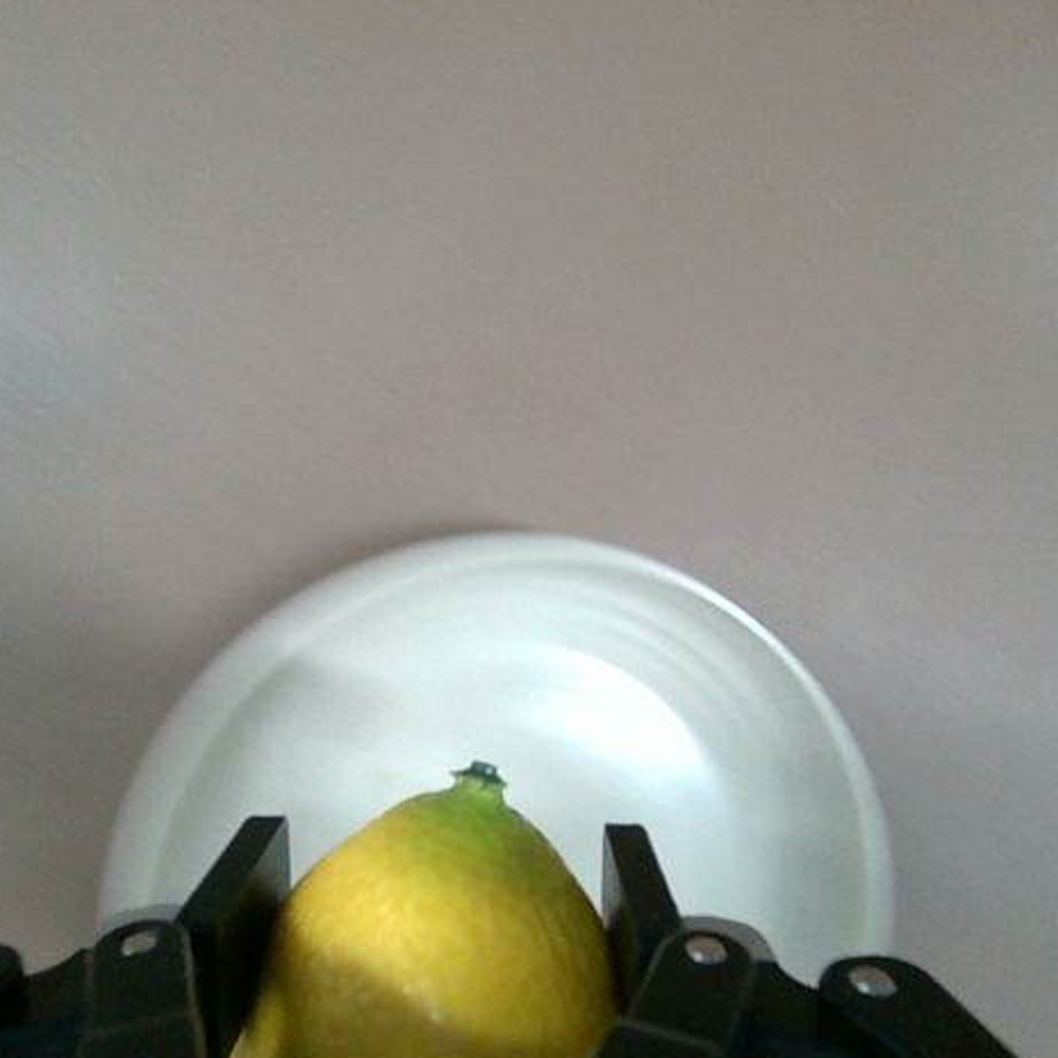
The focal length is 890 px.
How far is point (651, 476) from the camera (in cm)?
24.8
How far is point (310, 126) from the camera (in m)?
0.23
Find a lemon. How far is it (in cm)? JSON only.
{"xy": [440, 954], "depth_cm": 11.7}
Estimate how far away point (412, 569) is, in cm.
21.9
